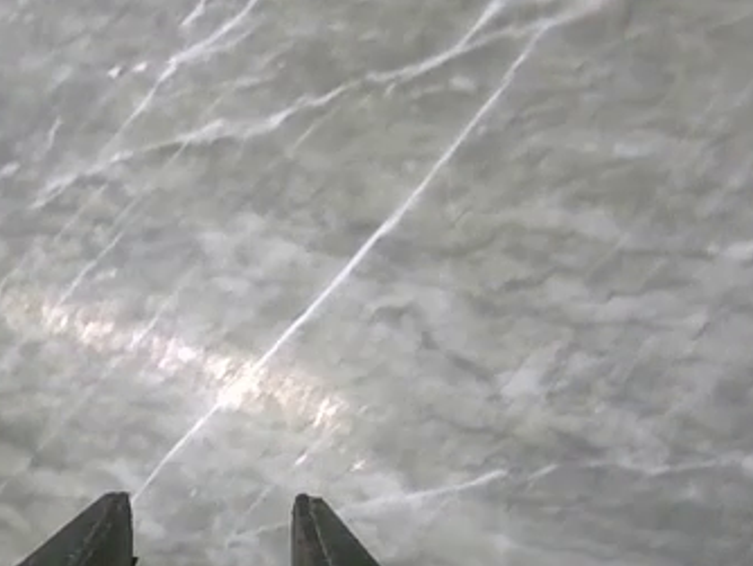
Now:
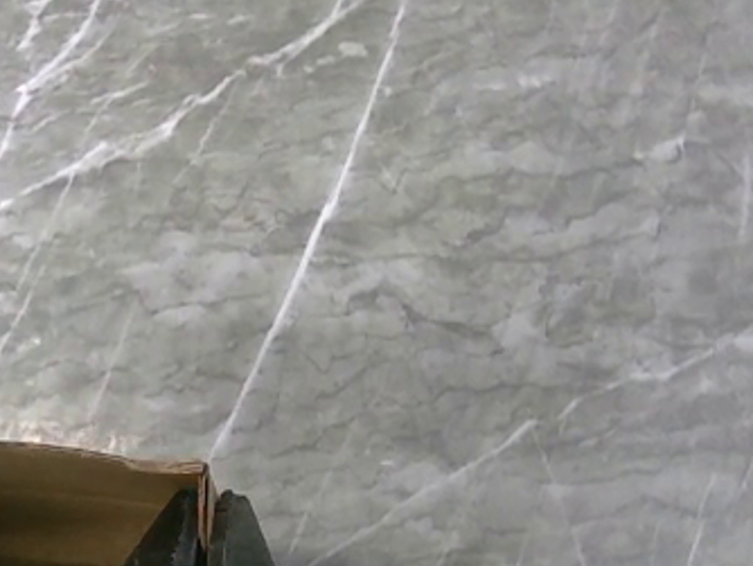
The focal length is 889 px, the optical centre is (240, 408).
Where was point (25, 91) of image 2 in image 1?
[174, 63]
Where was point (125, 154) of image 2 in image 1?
[233, 135]
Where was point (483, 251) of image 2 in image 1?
[516, 301]
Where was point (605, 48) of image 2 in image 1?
[717, 134]
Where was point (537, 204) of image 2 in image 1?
[587, 270]
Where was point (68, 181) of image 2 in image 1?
[181, 147]
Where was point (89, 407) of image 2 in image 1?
[133, 339]
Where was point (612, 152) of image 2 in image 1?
[683, 239]
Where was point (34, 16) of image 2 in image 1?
[202, 1]
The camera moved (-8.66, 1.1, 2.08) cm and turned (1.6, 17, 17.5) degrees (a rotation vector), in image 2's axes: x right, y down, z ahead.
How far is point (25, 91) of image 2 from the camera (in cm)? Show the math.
Same point in image 1: (174, 63)
Lens distortion: small
Without the rotation = (174, 63) rotated by (-1.6, -17, -17.5) degrees = (-208, 143)
Shift in x = -208 - 25 = -233 px
Pixels from centre = -208 - 240 = -448 px
Depth = (focal length × move right - pixels from centre × move ahead) / shift = (889 × (-8.66) - (-448) × 2.08) / (-233) = (-7698.74 - (-931.84)) / (-233) = -6766.9 / (-233) = 29.0 cm
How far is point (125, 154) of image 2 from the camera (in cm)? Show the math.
Same point in image 1: (233, 135)
Lens distortion: small
Without the rotation = (233, 135) rotated by (-1.6, -17, -17.5) degrees = (-119, 203)
Shift in x = -119 - 125 = -244 px
Pixels from centre = -119 - 240 = -359 px
Depth = (focal length × move right - pixels from centre × move ahead) / shift = (889 × (-8.66) - (-359) × 2.08) / (-244) = (-7698.74 - (-746.72)) / (-244) = -6952.02 / (-244) = 28.5 cm
